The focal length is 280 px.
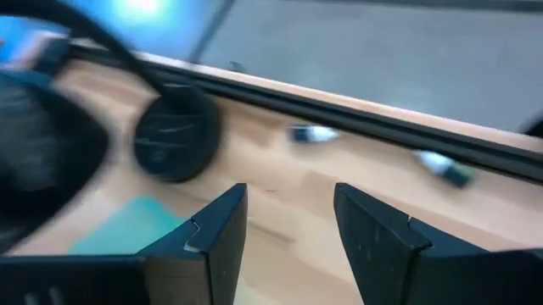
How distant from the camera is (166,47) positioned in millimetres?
1895

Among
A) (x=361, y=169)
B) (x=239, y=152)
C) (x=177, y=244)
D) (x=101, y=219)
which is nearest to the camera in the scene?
(x=177, y=244)

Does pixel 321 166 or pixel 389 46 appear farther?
pixel 389 46

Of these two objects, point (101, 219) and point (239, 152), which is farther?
point (101, 219)

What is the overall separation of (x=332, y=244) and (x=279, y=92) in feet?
0.58

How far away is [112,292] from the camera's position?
0.120 ft

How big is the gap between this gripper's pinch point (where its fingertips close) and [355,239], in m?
0.03

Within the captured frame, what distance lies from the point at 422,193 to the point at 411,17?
1471 millimetres

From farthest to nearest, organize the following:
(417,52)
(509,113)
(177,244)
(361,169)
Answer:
(417,52) > (509,113) > (361,169) > (177,244)

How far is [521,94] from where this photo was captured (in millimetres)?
1093

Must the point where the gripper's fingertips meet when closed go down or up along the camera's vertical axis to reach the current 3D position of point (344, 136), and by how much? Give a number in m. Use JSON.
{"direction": "up", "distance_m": 0.036}

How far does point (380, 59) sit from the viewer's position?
1.35m

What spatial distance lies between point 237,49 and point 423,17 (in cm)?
102.2

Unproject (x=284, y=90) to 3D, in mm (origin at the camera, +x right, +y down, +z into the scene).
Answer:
(18, -79, 347)

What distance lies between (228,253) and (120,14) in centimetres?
272.4

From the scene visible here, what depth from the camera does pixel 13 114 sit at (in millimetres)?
140

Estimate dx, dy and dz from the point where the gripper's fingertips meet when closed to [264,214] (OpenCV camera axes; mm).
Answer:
(-17, 47, 185)

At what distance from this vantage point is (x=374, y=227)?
79 millimetres

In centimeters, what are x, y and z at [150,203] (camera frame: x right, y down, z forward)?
(-15.0, 6.4, 34.5)

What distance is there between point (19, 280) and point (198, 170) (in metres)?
0.30

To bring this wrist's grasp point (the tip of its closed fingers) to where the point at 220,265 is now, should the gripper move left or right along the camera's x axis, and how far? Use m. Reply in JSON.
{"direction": "left", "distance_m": 0.023}

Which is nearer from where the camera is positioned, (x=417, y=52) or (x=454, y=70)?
(x=454, y=70)

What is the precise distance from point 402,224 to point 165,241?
6.1 cm

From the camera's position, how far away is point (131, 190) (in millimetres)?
364

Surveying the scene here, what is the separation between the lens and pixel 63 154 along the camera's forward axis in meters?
0.15

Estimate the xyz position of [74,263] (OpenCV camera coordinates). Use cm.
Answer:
(-2.5, 1.4, 3.5)

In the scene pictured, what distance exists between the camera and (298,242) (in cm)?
27.2
